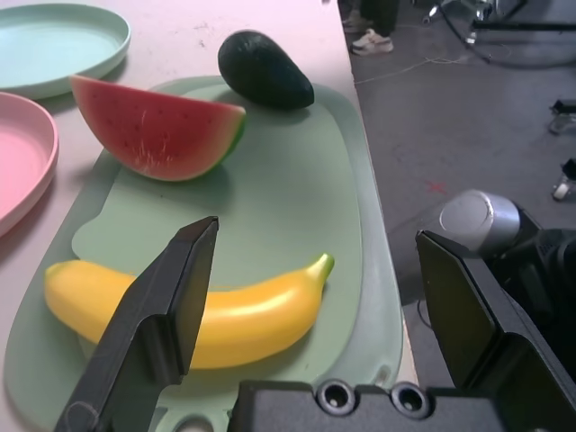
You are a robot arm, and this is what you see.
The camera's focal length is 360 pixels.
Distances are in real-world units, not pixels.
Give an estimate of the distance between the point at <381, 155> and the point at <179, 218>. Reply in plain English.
The 3D distance between the point at <381, 155> and the point at <179, 218> comes to 1.365 metres.
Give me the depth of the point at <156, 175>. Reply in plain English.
The image puts the point at <156, 175> at a depth of 0.255 metres.
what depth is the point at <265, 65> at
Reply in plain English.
The distance from the camera to the point at <265, 65> comes out to 0.312 metres.
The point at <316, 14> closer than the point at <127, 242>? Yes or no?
No.
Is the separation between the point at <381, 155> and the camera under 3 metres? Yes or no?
Yes.
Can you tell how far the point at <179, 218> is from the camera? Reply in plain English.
The range from the camera to the point at <179, 218> is 0.252 metres.
